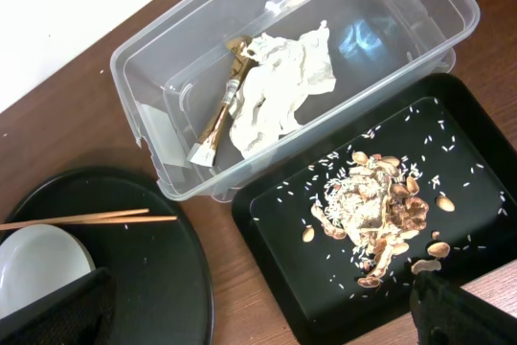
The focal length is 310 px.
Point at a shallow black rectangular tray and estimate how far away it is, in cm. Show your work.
Location: (334, 310)
Endpoints: (265, 277), (512, 147)
Size in pixels = √((512 − 265)² + (277 − 147)²) = 279 px
Actual size ≈ 27.8 cm
Distance = focal length × actual size ÷ size in pixels = 310 × 27.8 ÷ 279 = 30.9 cm
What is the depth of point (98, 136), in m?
0.457
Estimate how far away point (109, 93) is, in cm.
46.2
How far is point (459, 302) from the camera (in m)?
0.073
